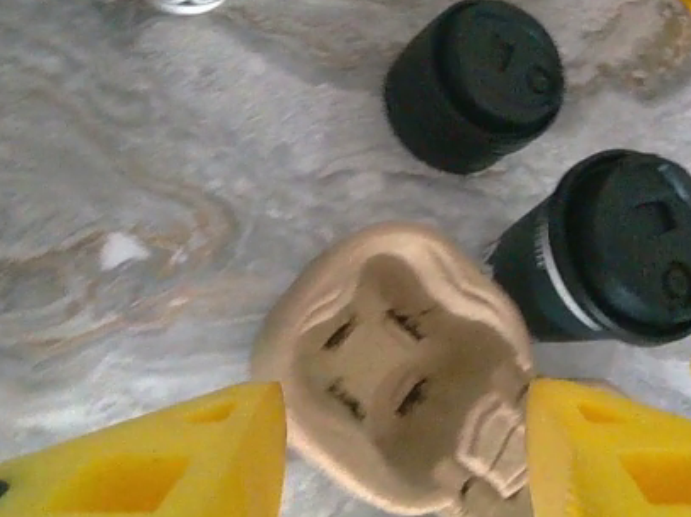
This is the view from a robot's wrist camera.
> If the brown pulp cup carrier and the black lid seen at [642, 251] were swept leftward together in the camera's view, which of the black lid or the brown pulp cup carrier would be at the back, liable to be bumped from behind?
the black lid
> Working right-to-left across the frame, which of the black lid and the brown pulp cup carrier gets handled last, the brown pulp cup carrier or the black lid?
the brown pulp cup carrier
